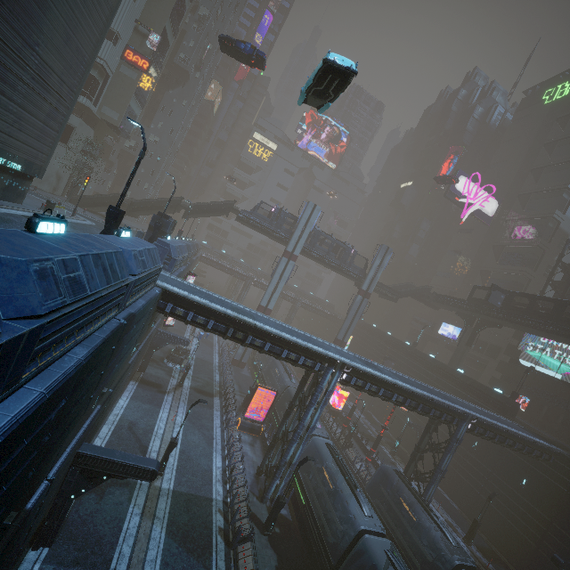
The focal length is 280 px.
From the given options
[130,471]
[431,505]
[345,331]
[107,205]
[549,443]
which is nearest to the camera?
[130,471]

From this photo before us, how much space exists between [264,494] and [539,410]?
41.0 metres

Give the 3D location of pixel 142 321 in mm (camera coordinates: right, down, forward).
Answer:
(-6994, 1776, 14031)

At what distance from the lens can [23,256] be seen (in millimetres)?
4648

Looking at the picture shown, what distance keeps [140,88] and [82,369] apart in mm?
48381

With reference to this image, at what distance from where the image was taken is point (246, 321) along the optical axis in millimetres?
17812

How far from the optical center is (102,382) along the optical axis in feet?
35.4

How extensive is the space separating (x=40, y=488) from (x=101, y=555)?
24.4ft

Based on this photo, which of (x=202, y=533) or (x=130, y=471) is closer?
(x=130, y=471)

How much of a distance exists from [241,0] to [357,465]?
88.0 meters

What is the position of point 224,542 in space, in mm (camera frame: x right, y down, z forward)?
(-3540, 15182, 16781)

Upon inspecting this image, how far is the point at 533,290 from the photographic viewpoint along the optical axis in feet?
180

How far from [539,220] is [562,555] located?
54.1 metres

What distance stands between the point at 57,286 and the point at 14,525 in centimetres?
816

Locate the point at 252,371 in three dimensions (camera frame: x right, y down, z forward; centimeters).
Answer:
(-540, 1443, 4738)

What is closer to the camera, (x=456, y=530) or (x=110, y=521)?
(x=110, y=521)

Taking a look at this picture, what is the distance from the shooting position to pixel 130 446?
66.4 ft

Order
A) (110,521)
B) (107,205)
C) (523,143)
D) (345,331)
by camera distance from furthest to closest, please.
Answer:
1. (523,143)
2. (345,331)
3. (107,205)
4. (110,521)

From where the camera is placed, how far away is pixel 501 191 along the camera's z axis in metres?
65.9

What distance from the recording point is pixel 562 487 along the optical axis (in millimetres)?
26734

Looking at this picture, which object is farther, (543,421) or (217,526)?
(543,421)

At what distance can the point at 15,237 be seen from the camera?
5.45 metres

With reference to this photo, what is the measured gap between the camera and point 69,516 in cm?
1444
